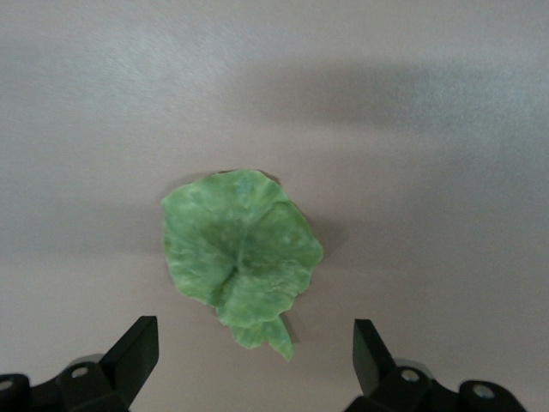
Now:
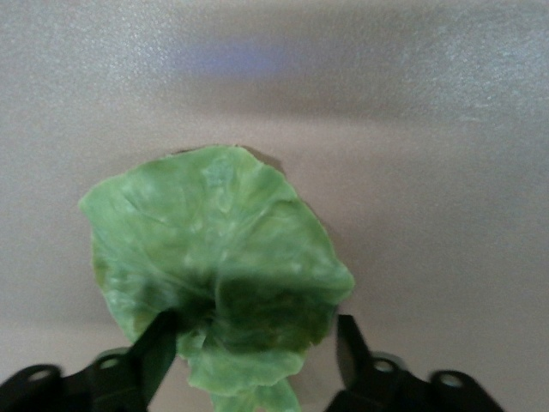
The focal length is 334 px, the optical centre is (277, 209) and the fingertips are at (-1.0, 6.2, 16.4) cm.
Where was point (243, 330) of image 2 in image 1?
[255, 282]
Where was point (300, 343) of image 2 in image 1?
[291, 291]
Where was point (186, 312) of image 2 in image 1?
[219, 271]
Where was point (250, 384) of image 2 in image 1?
[259, 321]
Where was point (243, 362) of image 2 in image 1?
[255, 303]
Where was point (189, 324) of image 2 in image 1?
[220, 279]
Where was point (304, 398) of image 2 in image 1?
[294, 338]
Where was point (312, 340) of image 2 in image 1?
[298, 289]
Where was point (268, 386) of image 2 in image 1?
[270, 322]
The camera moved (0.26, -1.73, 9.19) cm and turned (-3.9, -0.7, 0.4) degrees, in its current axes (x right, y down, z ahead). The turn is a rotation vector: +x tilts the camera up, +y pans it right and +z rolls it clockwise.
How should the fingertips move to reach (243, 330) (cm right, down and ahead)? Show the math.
In image 1: (255, 282)
Lens distortion: small
Corrected for the turn = (255, 282) rotated by (3.9, 0.7, -0.4) degrees = (260, 259)
Shift in y = 259 - 330 = -71 px
Pixels from centre = 259 - 209 = 50 px
Depth = (focal length × move down - pixels from centre × move ahead) / shift = (334 × (-1.73) - 50 × 9.19) / (-71) = (-577.82 - 459.5) / (-71) = -1037.32 / (-71) = 14.6 cm
Right of the camera = (x - centre x) × depth / focal length = (243 - 277) × 14.6 / 334 = -1.5 cm
Down from the camera = (y - centre y) × depth / focal length = (330 - 209) × 14.6 / 334 = 5.3 cm
Offset = (right, down, depth) - fingertips = (-1.5, 5.3, 14.6) - (-1.0, 6.2, 16.4) = (-0.5, -0.9, -1.8) cm
Would the fingertips close on that exact spot? maybe
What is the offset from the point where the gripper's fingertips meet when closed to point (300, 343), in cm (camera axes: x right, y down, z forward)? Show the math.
In image 1: (291, 291)
Lens distortion: small
Corrected for the turn = (291, 291) rotated by (3.9, 0.7, -0.4) degrees = (295, 267)
Shift in y = 267 - 343 = -76 px
Pixels from centre = 267 - 209 = 58 px
Depth = (focal length × move down - pixels from centre × move ahead) / shift = (334 × (-1.73) - 58 × 9.19) / (-76) = (-577.82 - 533.02) / (-76) = -1110.84 / (-76) = 14.6 cm
Right of the camera = (x - centre x) × depth / focal length = (300 - 277) × 14.6 / 334 = 1.0 cm
Down from the camera = (y - centre y) × depth / focal length = (343 - 209) × 14.6 / 334 = 5.9 cm
Offset = (right, down, depth) - fingertips = (1.0, 5.9, 14.6) - (-1.0, 6.2, 16.4) = (2.0, -0.3, -1.8) cm
Would the fingertips close on that exact spot? maybe
